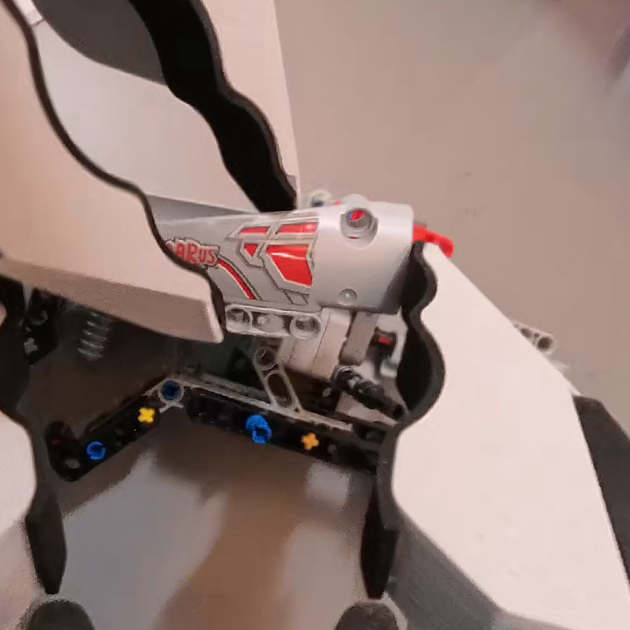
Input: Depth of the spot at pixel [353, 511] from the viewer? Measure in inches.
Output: 9.0 inches
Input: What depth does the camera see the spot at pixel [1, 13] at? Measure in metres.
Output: 0.070 metres
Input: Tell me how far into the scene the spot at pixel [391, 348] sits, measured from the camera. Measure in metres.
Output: 0.206 metres
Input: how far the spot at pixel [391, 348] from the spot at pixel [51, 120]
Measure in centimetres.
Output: 14.5 centimetres
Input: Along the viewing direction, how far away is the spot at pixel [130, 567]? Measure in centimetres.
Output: 18.9 centimetres
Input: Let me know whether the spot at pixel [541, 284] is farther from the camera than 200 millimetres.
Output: yes
